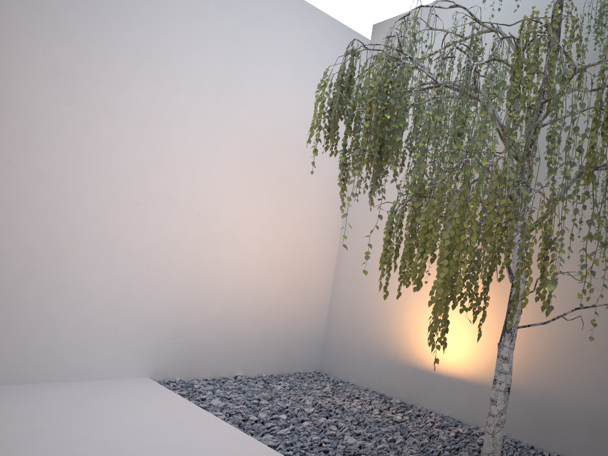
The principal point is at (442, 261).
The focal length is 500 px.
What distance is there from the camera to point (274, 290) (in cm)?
429

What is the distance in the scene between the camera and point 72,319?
322 cm

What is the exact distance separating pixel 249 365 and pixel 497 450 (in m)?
2.41

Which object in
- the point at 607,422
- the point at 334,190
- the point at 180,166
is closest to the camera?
the point at 607,422

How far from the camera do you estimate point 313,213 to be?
453 centimetres

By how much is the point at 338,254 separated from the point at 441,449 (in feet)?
7.94

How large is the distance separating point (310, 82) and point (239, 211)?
4.34 ft

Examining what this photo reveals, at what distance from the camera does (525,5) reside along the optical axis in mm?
3706

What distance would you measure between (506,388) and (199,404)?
197cm

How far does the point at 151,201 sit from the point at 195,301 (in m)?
0.80

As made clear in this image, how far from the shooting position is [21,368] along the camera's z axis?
9.97 ft

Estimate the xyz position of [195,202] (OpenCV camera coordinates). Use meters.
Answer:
(-1.88, -0.44, 3.74)

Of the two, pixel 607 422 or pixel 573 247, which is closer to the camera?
pixel 607 422

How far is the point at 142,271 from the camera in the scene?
351 centimetres

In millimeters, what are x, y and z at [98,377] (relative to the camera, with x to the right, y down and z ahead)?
(-2308, 776, 3354)

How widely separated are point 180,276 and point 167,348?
533 mm

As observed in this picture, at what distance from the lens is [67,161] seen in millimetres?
3138

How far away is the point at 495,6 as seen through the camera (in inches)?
153

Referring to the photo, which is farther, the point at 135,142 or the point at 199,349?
the point at 199,349

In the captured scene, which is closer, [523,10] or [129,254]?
[129,254]

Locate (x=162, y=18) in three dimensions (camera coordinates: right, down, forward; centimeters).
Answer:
(-200, -169, 348)

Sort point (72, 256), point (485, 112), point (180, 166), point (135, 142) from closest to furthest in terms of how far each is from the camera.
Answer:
point (485, 112)
point (72, 256)
point (135, 142)
point (180, 166)

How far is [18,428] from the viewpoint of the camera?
235 cm
